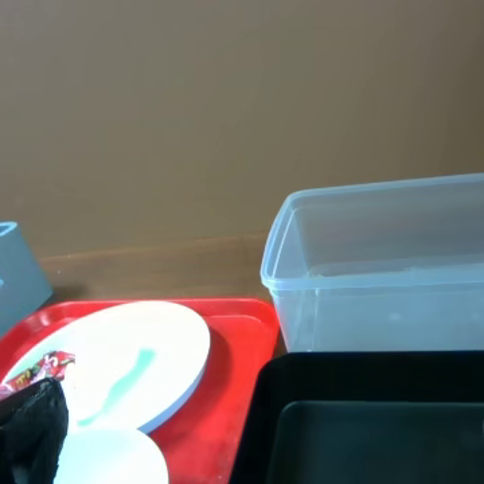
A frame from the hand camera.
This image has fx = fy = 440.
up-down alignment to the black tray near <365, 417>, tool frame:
Down 17.5 cm
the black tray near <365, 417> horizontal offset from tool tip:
Right 6.4 cm
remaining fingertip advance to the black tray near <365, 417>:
16.2 cm
